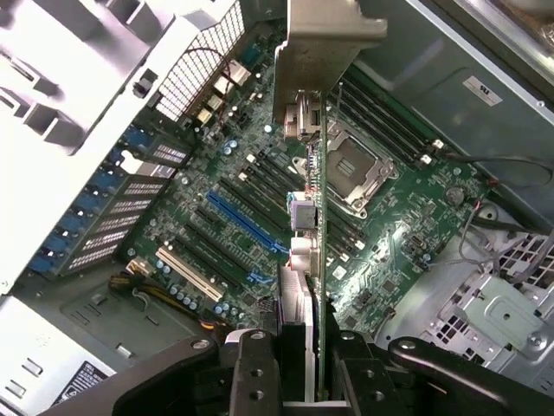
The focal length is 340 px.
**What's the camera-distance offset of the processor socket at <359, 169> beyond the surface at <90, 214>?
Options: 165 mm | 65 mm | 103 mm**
103 mm

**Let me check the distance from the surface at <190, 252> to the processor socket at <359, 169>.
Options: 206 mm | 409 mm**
206 mm

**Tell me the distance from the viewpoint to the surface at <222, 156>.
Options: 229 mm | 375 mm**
375 mm

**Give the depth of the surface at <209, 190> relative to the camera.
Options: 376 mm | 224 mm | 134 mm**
376 mm

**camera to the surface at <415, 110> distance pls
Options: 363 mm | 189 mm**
363 mm

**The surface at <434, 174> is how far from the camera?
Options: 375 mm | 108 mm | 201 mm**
375 mm

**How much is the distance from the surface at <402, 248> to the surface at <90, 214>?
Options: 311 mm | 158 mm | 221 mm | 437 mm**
311 mm

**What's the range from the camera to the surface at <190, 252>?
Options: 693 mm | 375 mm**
375 mm

